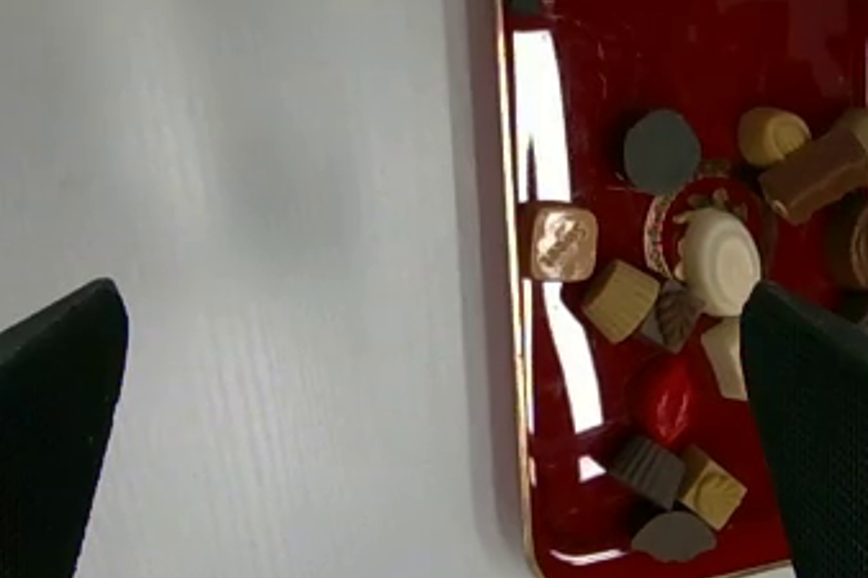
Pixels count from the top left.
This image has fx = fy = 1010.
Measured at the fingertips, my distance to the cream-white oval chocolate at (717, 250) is 221 mm.
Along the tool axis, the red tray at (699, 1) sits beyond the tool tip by 193 mm.
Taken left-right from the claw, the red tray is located 91 mm right.
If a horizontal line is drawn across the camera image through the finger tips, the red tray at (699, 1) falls above it.
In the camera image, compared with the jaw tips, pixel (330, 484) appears lower.
